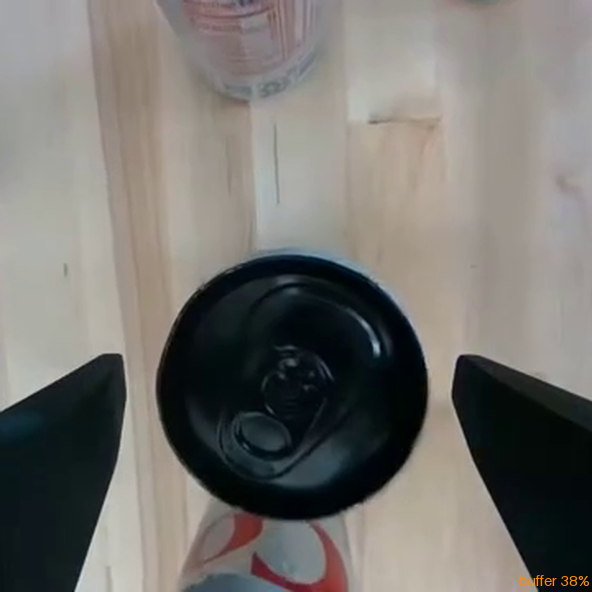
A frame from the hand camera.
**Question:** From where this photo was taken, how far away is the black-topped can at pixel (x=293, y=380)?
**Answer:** approximately 4.3 inches

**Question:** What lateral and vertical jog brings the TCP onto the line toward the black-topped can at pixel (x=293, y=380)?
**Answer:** left: 0.1 inches, then up: 0.0 inches

